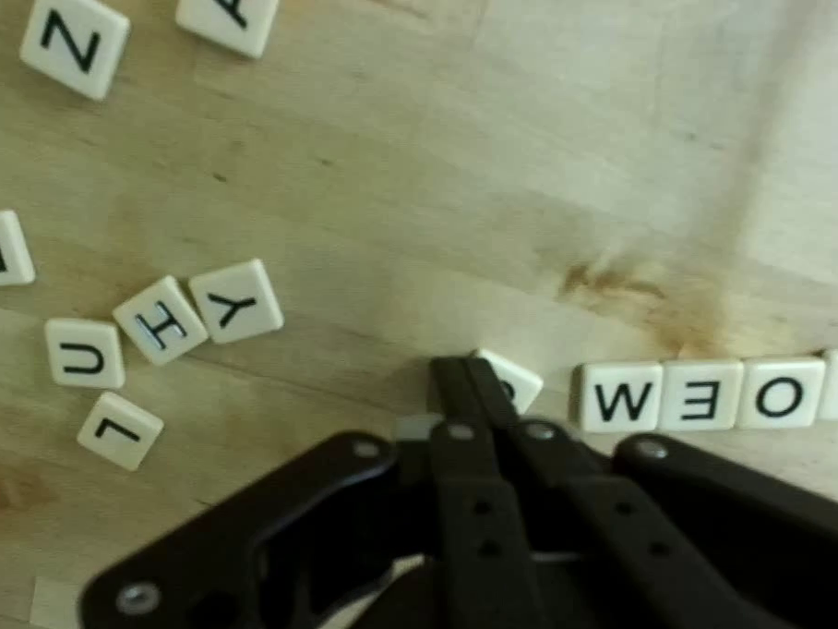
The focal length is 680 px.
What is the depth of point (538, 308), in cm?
16.6
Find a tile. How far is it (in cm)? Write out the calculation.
Position in the image: (233, 292)
Edges: (200, 313), (273, 292)
Span in pixels = sqrt((273 - 200)**2 + (313 - 292)**2) = 76 px
Real span ~ 1.9 cm
Depth = focal length * real span / span in pixels = 680 * 1.9 / 76 = 17.0 cm
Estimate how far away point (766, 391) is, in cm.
16.5
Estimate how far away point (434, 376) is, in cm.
15.9
